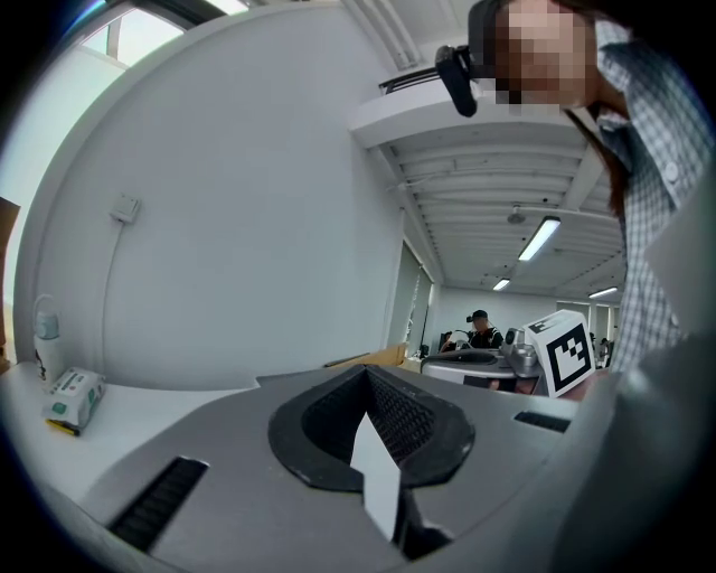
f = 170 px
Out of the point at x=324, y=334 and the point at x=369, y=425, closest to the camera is the point at x=369, y=425.
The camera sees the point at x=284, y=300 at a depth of 0.764 m.
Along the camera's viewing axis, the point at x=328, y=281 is 1.008 m out.
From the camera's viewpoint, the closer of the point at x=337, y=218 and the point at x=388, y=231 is the point at x=337, y=218.
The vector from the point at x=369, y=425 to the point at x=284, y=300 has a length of 0.632 m.
